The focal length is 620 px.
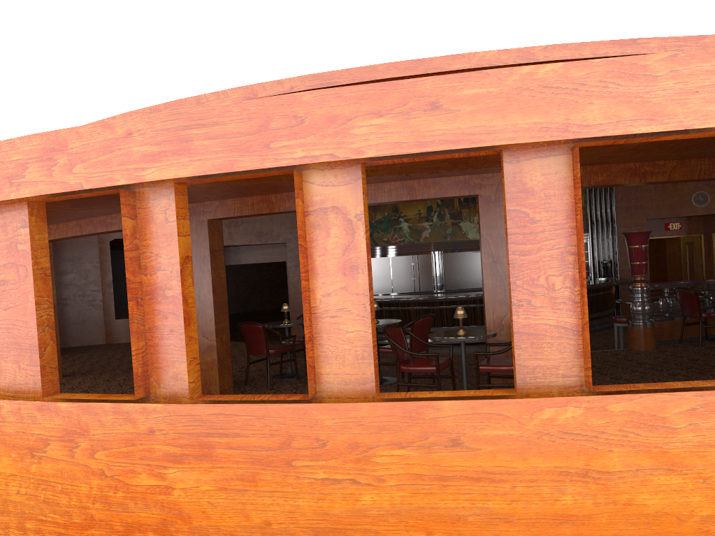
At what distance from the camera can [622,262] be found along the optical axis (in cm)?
1549

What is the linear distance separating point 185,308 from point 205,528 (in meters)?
1.44

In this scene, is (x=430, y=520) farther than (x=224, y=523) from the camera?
No

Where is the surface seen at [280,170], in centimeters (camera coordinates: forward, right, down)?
(404, -50, -64)

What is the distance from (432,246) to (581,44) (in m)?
9.61

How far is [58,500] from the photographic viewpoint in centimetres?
440

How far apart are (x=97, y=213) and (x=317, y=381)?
4.76 m

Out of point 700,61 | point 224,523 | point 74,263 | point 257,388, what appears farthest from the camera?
point 74,263

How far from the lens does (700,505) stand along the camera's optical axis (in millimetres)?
3476

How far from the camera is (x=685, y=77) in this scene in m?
3.45

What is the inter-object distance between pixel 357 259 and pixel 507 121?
48.0 inches

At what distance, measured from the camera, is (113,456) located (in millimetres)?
4225

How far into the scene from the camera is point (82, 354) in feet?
39.8

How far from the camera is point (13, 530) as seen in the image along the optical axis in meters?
4.60

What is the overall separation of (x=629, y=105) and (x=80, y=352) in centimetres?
1179

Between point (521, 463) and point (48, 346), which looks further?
point (48, 346)

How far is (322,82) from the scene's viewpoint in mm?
6614

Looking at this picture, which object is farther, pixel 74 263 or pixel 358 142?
pixel 74 263

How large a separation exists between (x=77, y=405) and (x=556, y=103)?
12.2 ft

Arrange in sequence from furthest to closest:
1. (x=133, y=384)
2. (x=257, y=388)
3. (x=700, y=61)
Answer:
(x=133, y=384), (x=257, y=388), (x=700, y=61)

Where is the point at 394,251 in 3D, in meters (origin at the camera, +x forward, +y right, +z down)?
(15.65, 0.94, -0.41)

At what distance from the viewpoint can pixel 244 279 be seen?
1098 inches

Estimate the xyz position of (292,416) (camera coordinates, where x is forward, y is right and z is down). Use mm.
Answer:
(3836, -404, 920)
